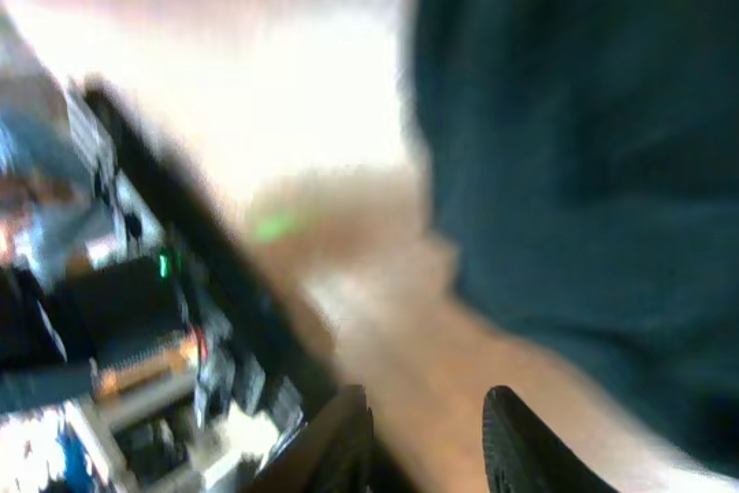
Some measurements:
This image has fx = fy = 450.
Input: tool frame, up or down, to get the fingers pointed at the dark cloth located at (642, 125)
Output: up
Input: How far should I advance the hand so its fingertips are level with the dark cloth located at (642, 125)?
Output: 41 millimetres
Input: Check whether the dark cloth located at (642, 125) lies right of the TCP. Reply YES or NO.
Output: YES
